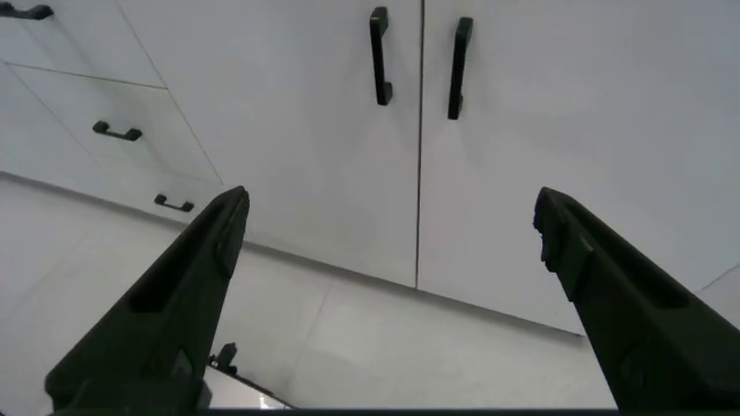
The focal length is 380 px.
Depth to the point at (391, 361), please.
A) 6409 millimeters
B) 3181 millimeters
C) 784 millimeters
D) 1579 millimeters
-> C
How far is the point at (725, 291) from me, looking through this camera?
A) 2057 millimeters
B) 439 millimeters
C) 951 millimeters
D) 4451 millimeters
-> B
Based on this photo, what's the distance between the point at (459, 277) and the point at (161, 162)?
A) 1347 millimeters
B) 929 millimeters
C) 640 millimeters
-> C
Estimate the distance that separates the point at (305, 331) and the point at (657, 247).
A) 665 millimeters
B) 1336 millimeters
-> A
Please tell me the depth of the point at (161, 162) as seen from the camera.
A) 774 millimeters
B) 433 millimeters
-> A
How far away does the point at (305, 331) sit from the point where this was shot?
A) 841 millimeters
B) 1396 millimeters
-> A
Depth to the point at (657, 247), please.
A) 319 millimeters
B) 221 millimeters
C) 460 millimeters
-> C
